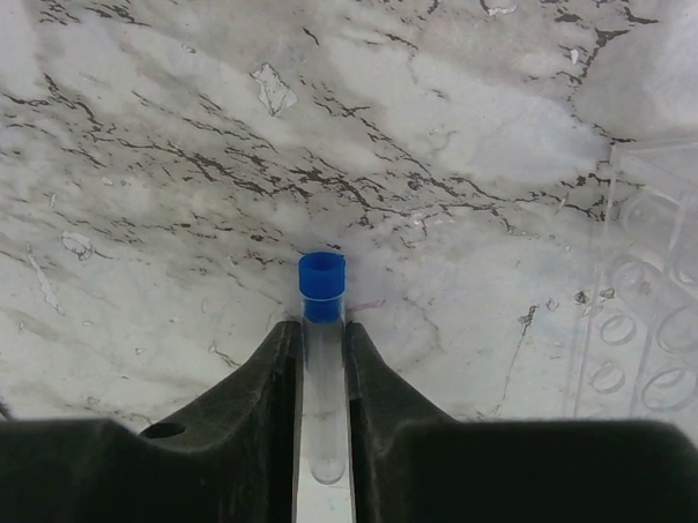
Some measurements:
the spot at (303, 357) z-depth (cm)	15
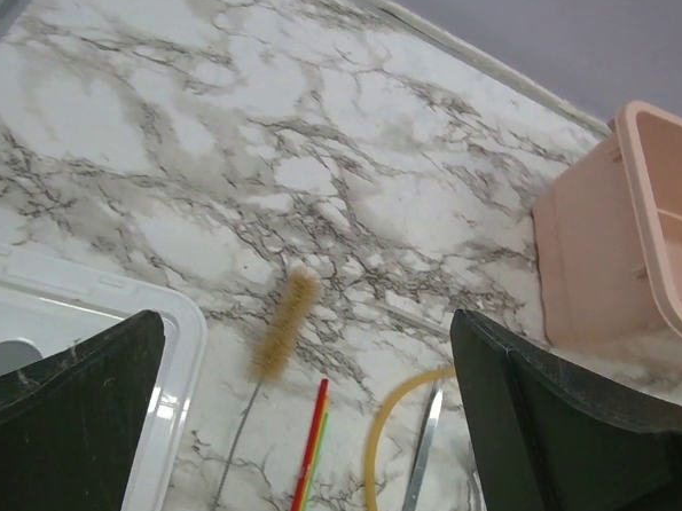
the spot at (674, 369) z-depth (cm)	51
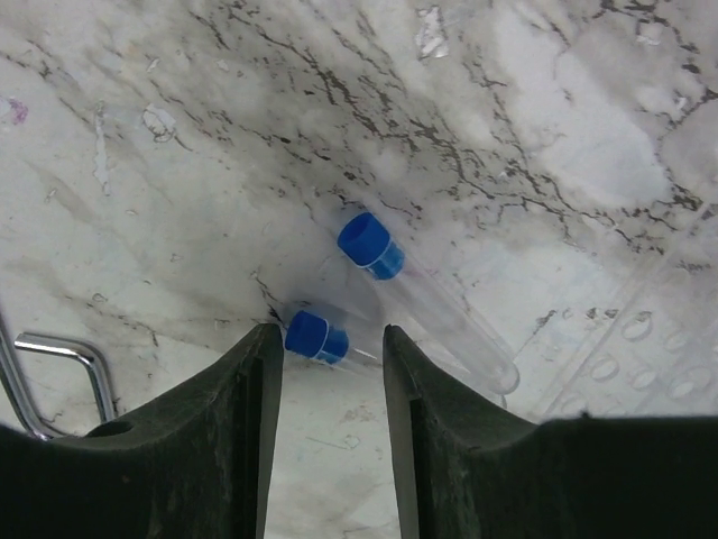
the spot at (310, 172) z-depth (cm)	13
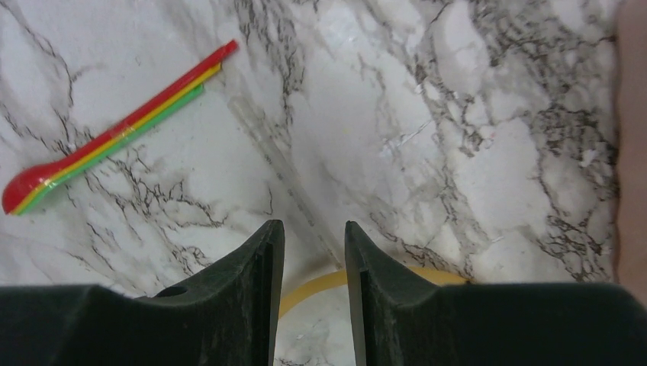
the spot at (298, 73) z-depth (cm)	15
